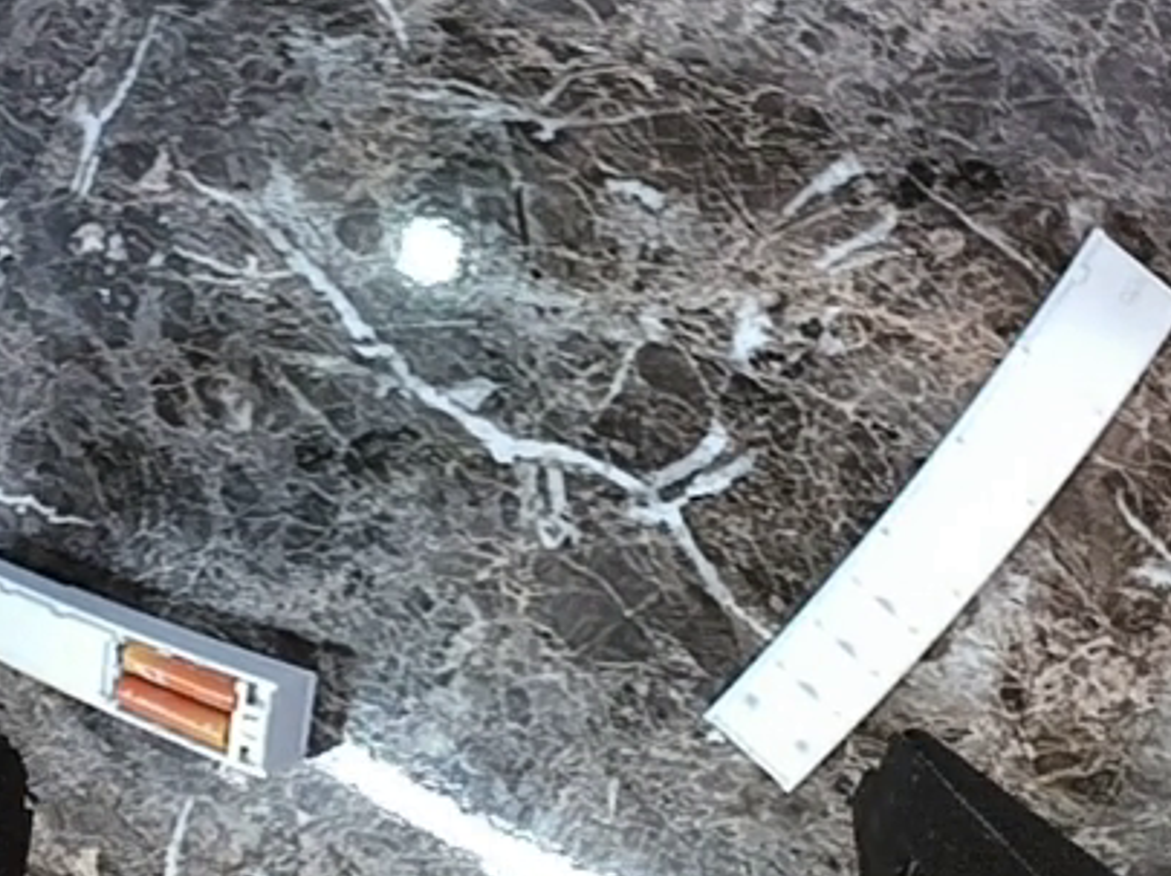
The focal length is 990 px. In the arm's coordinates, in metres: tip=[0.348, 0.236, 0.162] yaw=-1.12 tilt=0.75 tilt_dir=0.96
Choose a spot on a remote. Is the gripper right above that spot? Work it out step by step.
Remote: at (119, 666)
Going straight down, the gripper lands at: (704, 616)
Offset right in the picture ≈ -0.168 m
Offset up in the picture ≈ -0.023 m
Picture right, in the arm's axes = (cos(yaw), sin(yaw)) = (cos(-1.12), sin(-1.12)) = (0.436, -0.900)
Picture up, in the arm's axes = (-sin(yaw), cos(yaw)) = (0.900, 0.436)
Move = offset right × picture right + offset up × picture up = -0.168 × (0.436, -0.900) + (-0.023) × (0.900, 0.436) = (-0.094, 0.141) m
Target = tip + move = (0.348, 0.236) + (-0.094, 0.141) = (0.254, 0.377) m
Length of the move = √((-0.094)² + 0.141²) = 0.169 m
Lined up (within 0.02 m)? 0.169 ≥ 0.02, so no
